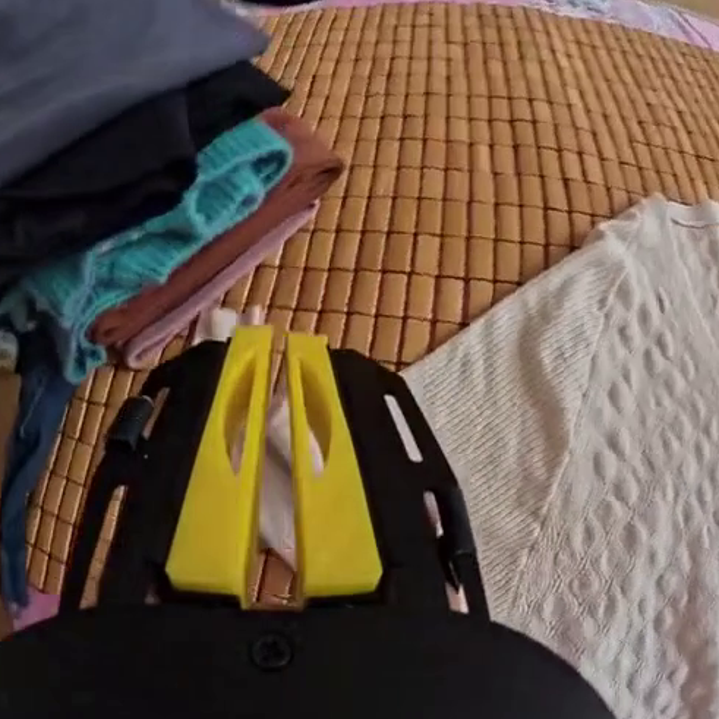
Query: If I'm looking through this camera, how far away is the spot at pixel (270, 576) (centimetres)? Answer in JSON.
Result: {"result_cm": 30.2}
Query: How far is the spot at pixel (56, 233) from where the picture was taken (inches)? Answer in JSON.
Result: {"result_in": 8.8}
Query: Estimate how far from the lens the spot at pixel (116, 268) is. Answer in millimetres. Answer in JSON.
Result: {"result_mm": 277}
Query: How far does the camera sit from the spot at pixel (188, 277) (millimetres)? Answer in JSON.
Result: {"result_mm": 339}
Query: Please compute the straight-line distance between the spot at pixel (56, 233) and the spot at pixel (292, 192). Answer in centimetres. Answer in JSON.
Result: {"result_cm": 20.3}
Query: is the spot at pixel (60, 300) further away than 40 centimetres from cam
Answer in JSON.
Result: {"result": false}
